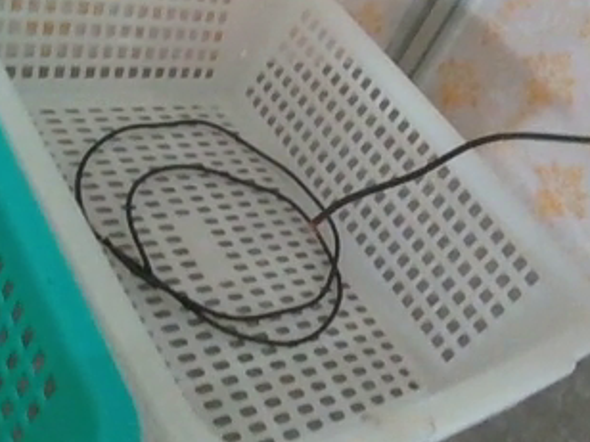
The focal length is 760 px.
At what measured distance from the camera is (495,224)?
1.411 feet

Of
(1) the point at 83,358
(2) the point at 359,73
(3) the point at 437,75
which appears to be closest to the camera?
(1) the point at 83,358

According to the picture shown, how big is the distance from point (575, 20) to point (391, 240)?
0.919 feet

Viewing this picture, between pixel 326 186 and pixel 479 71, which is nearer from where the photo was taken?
pixel 326 186

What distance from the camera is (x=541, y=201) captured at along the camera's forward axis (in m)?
0.653

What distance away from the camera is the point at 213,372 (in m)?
0.382

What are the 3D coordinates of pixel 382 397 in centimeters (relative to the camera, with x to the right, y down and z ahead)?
(4.9, 9.9, 41.9)

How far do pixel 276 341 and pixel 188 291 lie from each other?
0.055 m

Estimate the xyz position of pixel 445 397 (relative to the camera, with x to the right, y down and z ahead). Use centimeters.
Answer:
(5.9, 6.9, 29.4)

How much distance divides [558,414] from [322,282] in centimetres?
17.8

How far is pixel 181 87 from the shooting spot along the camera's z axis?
538 millimetres

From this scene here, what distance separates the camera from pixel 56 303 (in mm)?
249

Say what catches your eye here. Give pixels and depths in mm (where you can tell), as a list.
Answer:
- black cable [215,243]
- teal basket [89,423]: 230 mm

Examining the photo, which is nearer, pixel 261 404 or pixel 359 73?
pixel 261 404

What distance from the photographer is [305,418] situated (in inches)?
15.20

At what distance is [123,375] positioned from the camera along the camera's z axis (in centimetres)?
24.6

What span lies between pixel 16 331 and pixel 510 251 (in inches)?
10.72

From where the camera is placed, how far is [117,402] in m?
0.233
